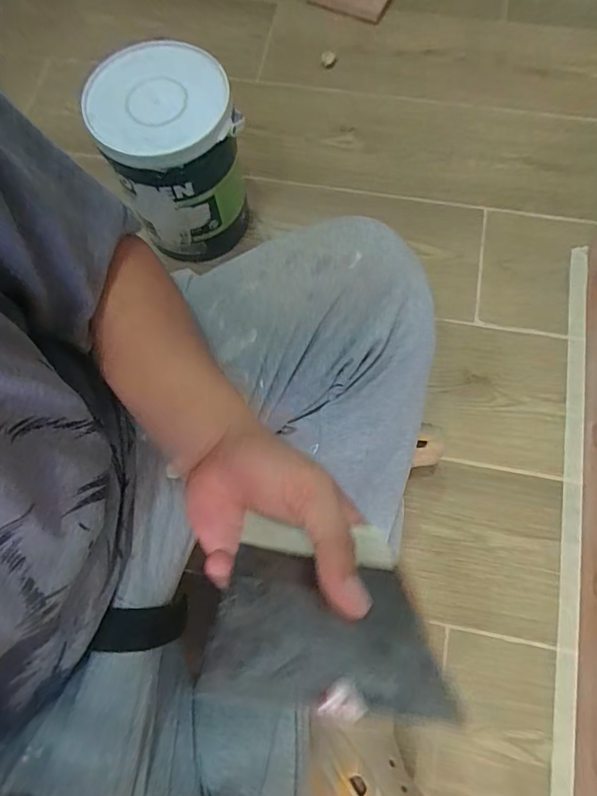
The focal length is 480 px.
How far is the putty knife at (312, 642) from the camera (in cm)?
22.4
